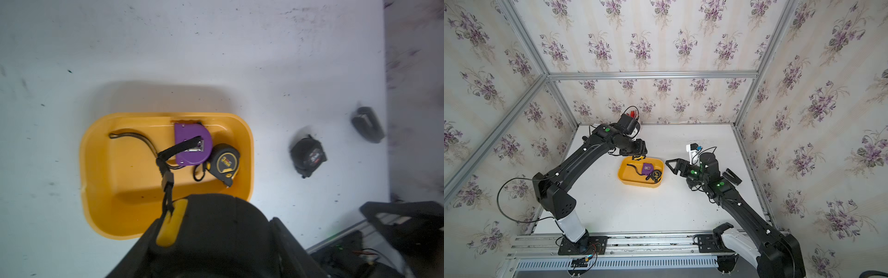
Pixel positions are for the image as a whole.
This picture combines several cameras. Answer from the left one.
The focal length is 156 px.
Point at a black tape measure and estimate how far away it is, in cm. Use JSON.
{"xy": [308, 156], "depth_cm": 33.4}
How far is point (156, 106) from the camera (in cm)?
27.6
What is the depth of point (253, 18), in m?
0.321
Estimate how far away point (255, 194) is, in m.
0.350
